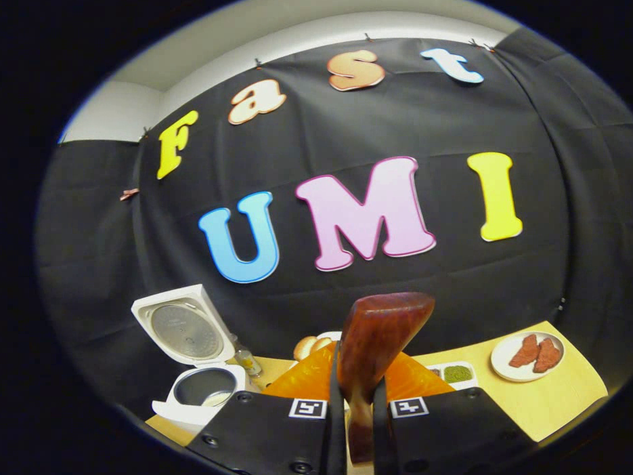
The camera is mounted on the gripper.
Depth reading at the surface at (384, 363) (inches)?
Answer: 2.6
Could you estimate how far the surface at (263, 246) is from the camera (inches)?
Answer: 26.5
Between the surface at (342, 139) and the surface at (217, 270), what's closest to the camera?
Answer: surface at (342, 139)
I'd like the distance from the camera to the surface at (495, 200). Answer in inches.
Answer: 18.3
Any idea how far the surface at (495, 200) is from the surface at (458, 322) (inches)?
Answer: 17.5
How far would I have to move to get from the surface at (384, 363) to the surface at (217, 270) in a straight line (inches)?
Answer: 30.8
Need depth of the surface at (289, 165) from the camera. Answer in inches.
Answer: 24.8
